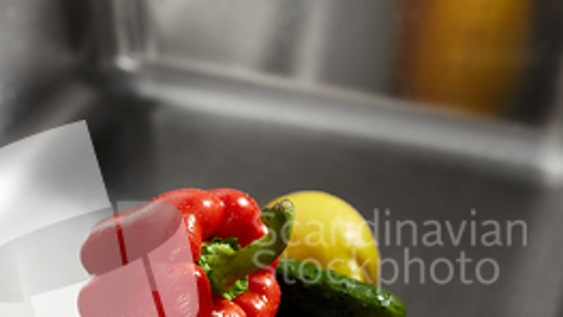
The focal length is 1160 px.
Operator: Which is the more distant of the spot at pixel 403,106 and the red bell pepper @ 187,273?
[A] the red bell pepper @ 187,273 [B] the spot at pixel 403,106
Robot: [B] the spot at pixel 403,106
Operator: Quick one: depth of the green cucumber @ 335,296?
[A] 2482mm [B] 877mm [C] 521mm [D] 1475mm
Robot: [C] 521mm
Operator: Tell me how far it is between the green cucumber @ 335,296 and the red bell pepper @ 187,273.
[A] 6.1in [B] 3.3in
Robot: [B] 3.3in
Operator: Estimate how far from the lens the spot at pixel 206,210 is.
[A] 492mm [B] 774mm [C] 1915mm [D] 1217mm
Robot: [A] 492mm
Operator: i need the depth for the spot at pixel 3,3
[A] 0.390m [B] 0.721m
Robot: [B] 0.721m
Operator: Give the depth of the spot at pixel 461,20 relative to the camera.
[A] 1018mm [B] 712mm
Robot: [B] 712mm
